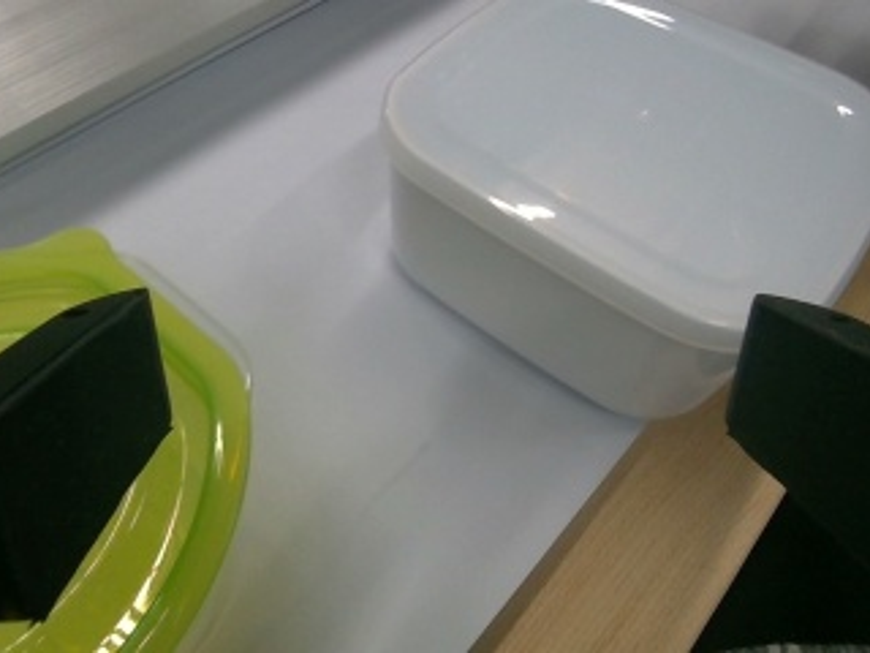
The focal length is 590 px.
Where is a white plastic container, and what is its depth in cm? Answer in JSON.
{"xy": [645, 167], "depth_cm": 15.3}
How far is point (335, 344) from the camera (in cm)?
19.5
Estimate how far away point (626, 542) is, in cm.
18.2
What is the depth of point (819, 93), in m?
0.171
